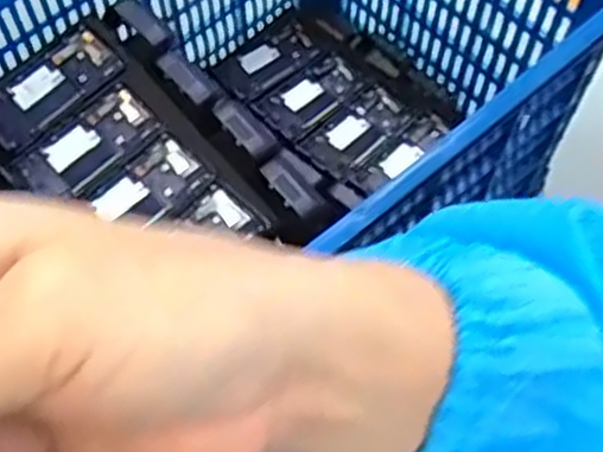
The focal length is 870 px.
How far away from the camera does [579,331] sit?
22.3 centimetres

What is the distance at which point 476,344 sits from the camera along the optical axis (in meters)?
0.217

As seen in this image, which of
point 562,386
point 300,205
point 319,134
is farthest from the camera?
point 319,134

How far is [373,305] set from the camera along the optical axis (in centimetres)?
20.2

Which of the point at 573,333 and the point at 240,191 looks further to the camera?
the point at 240,191

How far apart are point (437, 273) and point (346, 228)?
54.6cm

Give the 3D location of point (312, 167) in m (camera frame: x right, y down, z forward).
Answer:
(0.014, -0.074, 1.106)

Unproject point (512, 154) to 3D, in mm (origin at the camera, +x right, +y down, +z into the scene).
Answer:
(242, -83, 1034)

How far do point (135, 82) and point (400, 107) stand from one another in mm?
409

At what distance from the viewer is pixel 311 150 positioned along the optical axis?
1.163m

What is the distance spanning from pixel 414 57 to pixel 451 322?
1100 millimetres

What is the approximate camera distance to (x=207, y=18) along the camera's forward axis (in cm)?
117.2

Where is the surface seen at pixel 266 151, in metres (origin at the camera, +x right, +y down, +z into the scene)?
(-0.037, -0.078, 0.905)

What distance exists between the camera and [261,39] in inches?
49.49

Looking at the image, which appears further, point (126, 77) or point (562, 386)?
point (126, 77)

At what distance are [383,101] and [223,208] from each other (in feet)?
1.352

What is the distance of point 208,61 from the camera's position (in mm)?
1199

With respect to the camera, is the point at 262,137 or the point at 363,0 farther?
the point at 363,0

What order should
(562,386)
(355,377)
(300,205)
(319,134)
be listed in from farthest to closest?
1. (319,134)
2. (300,205)
3. (562,386)
4. (355,377)

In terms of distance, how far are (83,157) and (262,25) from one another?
17.75 inches

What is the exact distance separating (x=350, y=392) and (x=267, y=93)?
1.032m

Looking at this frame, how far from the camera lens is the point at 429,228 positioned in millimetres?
273

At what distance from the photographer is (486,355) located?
217 mm
